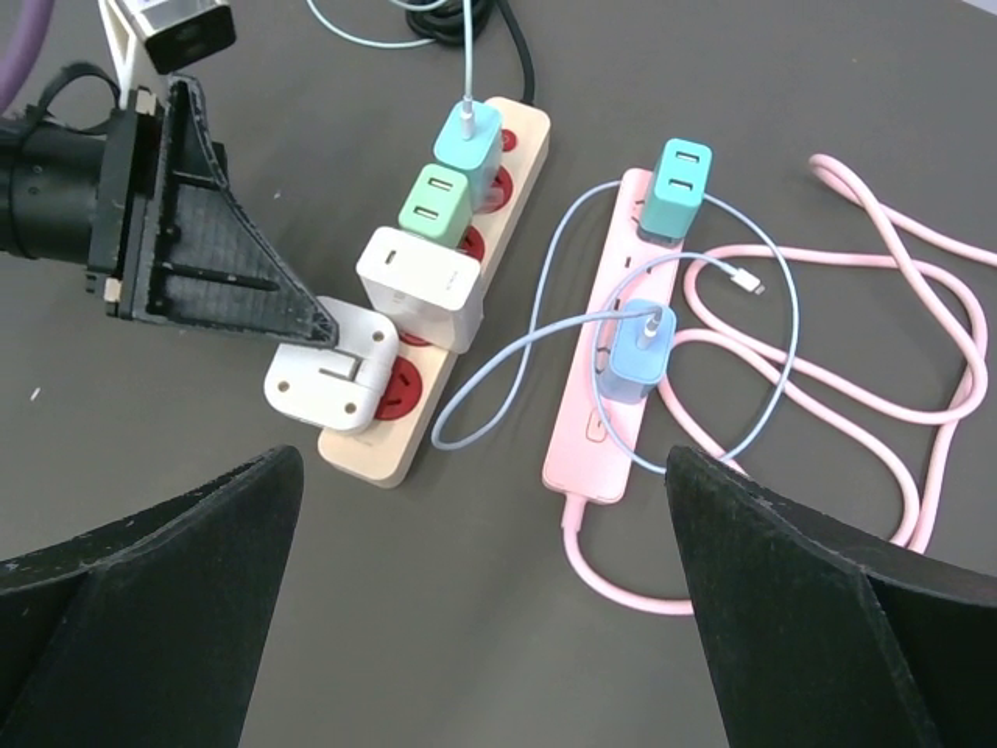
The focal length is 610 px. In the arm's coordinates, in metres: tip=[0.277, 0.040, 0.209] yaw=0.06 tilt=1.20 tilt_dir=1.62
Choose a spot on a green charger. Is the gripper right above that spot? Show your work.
Green charger: at (438, 214)
Going straight down, the gripper lands at: (477, 532)
Gap right in the image: about -0.022 m
Gap up in the image: about 0.149 m
Image right, in the arm's axes = (cos(yaw), sin(yaw)) = (cos(0.06), sin(0.06)) = (0.998, 0.060)
Image up, in the arm's axes = (-sin(yaw), cos(yaw)) = (-0.060, 0.998)
Move = gap right * image right + gap up * image up = -0.022 * (0.998, 0.060) + 0.149 * (-0.060, 0.998) = (-0.031, 0.147) m
Target = tip + move = (0.277, 0.040) + (-0.031, 0.147) = (0.246, 0.187) m
Distance to move = sqrt((-0.031)^2 + 0.147^2) = 0.150 m
Lined up (within 0.02 m)? 0.150 >= 0.02, so no
